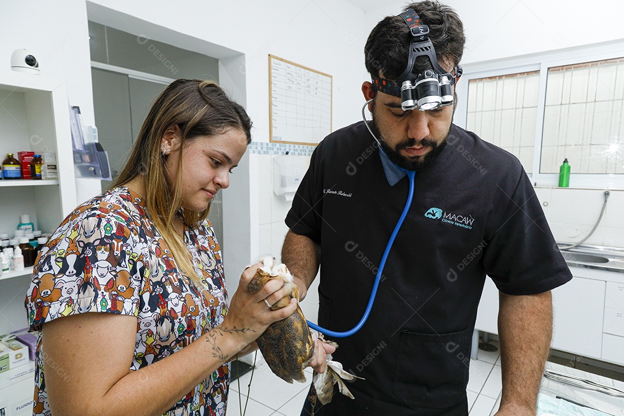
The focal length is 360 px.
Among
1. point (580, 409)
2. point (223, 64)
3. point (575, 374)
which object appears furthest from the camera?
point (223, 64)

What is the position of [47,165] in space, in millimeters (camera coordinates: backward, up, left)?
(-1484, 173, 1077)

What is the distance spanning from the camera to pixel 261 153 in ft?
8.75

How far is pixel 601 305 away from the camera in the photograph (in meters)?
2.49

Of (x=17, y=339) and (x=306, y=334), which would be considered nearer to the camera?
(x=306, y=334)

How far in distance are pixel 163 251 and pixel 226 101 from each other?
17.1 inches

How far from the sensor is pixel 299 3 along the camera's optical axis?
2.87m

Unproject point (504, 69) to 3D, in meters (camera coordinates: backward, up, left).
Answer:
(-3.17, 1.21, -1.68)

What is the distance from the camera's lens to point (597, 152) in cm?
290

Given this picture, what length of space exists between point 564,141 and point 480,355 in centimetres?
193

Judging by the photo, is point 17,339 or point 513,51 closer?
point 17,339

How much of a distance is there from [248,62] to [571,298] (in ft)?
9.26

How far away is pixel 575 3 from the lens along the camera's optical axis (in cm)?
268

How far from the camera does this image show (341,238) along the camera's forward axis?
1.20 meters

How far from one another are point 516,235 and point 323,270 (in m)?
0.60

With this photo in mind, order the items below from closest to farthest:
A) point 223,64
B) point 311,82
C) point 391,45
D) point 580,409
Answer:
point 391,45
point 580,409
point 223,64
point 311,82

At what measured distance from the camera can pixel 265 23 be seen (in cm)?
260

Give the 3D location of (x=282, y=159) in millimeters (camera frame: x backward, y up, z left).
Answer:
(-2783, 369, 223)

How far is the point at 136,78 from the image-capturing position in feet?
9.62

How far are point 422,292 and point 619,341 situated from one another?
227cm

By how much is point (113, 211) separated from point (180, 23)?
1663mm

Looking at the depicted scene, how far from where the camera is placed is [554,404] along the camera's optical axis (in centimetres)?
115

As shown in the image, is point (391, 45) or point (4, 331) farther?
point (4, 331)
